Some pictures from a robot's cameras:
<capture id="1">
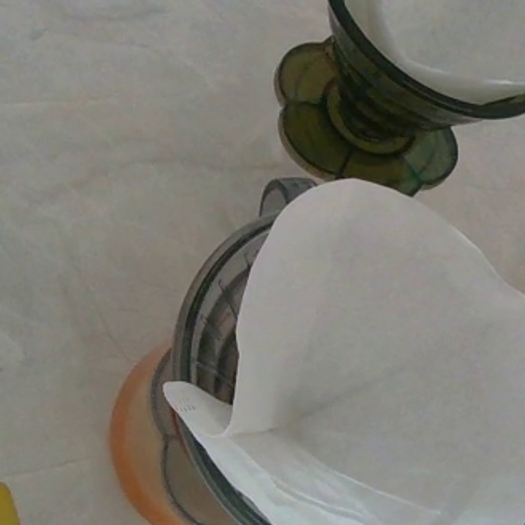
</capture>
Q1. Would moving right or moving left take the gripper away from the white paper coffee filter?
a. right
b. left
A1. b

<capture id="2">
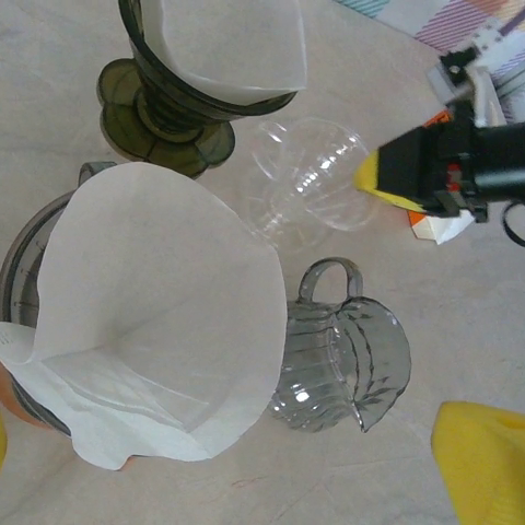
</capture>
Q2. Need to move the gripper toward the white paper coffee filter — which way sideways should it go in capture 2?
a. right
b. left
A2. b

